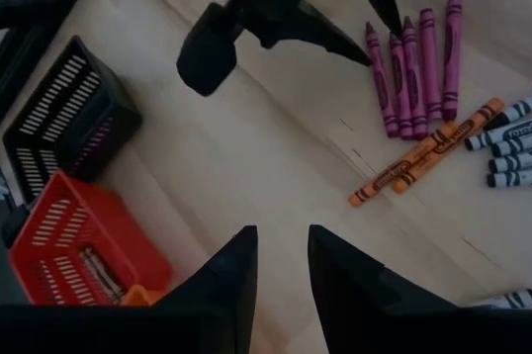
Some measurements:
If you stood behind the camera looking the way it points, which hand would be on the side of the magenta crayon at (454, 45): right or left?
right

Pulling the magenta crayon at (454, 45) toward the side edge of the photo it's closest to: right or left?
right

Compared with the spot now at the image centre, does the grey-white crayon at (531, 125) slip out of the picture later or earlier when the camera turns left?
earlier

